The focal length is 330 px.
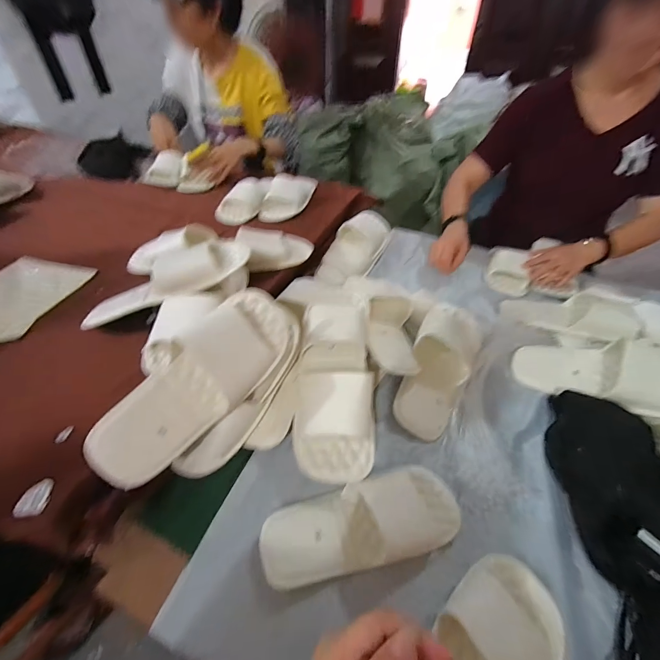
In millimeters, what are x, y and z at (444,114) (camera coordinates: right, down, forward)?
(820, -1542, 2345)

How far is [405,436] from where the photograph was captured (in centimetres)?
49.8

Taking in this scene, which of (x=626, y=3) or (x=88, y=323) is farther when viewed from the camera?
(x=626, y=3)

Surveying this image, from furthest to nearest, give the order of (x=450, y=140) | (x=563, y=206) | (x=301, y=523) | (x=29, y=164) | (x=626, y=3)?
(x=450, y=140)
(x=29, y=164)
(x=563, y=206)
(x=626, y=3)
(x=301, y=523)

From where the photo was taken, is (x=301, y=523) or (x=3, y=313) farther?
(x=3, y=313)

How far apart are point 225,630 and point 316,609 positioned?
0.10 m

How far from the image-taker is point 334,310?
1.758 feet

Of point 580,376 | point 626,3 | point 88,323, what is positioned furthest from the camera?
point 626,3

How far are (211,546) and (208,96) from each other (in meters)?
1.28

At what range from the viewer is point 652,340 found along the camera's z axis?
598mm

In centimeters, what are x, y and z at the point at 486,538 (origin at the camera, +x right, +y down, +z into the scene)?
(19.5, 25.9, 40.7)

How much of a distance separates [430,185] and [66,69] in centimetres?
211.3

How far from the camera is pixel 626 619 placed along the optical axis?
346mm

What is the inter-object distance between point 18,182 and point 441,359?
3.721 feet

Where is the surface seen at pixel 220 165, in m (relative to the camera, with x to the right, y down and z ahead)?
(-0.309, -0.465, 0.925)

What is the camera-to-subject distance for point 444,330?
59.6cm

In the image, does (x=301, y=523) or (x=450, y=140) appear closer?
(x=301, y=523)

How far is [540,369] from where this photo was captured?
0.61 meters

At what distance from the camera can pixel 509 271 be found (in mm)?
789

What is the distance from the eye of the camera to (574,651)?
1.088ft

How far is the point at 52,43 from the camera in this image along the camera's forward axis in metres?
1.69

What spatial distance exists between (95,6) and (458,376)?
266.5cm

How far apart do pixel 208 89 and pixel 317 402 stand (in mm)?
1155
